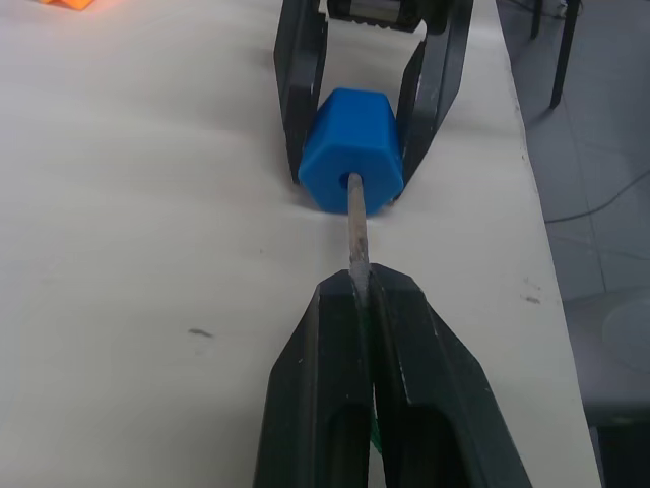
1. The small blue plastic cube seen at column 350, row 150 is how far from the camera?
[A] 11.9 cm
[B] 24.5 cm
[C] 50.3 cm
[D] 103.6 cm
A
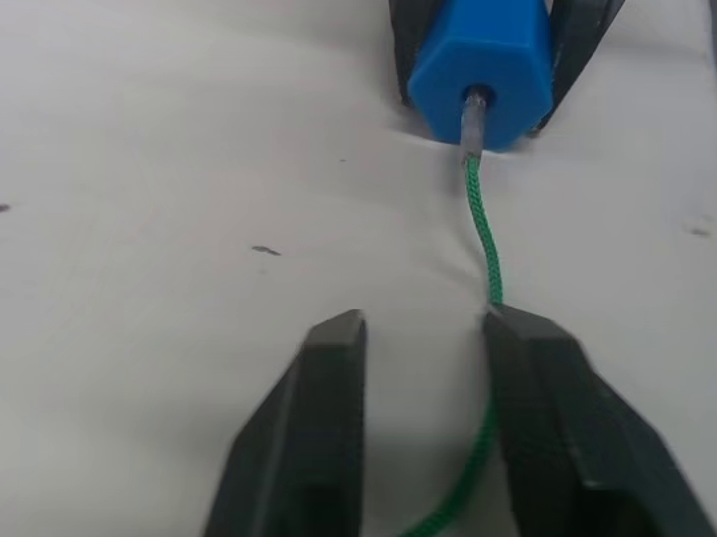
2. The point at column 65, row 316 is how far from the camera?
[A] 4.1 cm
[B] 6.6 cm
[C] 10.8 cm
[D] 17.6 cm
C
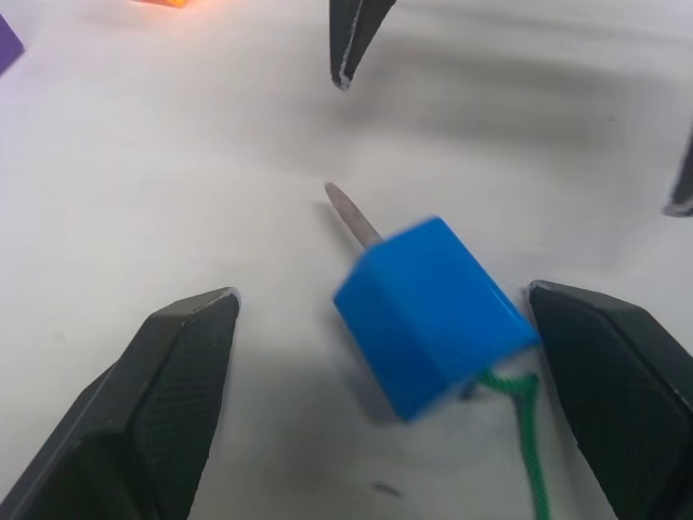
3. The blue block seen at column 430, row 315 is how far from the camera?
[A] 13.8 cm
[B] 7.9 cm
B
